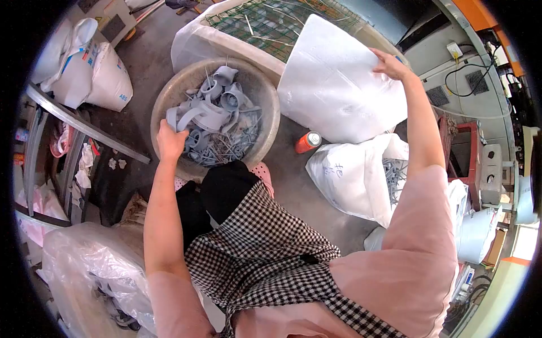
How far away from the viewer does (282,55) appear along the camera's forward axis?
2.031 feet

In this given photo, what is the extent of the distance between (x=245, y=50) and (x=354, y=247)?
1172mm

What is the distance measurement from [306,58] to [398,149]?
1.344 ft

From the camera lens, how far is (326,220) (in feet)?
2.940

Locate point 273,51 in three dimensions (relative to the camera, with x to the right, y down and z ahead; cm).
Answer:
(-2.8, -55.0, 63.1)

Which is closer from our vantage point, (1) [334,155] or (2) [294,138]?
(1) [334,155]

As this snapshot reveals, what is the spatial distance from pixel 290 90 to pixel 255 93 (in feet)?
0.686

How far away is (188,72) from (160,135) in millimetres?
500

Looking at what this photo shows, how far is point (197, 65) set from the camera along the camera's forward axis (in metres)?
0.612

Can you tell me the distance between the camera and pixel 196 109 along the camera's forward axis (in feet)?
1.218

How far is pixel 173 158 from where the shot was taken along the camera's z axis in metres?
0.316

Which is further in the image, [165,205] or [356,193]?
[356,193]

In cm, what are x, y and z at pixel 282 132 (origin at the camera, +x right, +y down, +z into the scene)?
(1.4, -20.9, 83.7)

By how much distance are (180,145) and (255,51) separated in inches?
19.41

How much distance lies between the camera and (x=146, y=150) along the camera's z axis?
75.1cm

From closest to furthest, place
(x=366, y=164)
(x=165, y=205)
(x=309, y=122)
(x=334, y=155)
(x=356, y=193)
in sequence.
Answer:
1. (x=165, y=205)
2. (x=366, y=164)
3. (x=356, y=193)
4. (x=334, y=155)
5. (x=309, y=122)

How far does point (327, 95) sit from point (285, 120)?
1.043 ft

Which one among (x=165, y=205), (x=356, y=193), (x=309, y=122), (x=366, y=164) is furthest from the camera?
(x=309, y=122)

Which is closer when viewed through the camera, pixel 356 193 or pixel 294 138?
pixel 356 193

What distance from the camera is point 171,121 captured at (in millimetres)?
345

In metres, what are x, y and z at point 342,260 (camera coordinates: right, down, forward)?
(0.116, 0.158, 0.275)

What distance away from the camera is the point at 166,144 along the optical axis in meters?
0.311

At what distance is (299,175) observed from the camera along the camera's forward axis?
86.2 centimetres
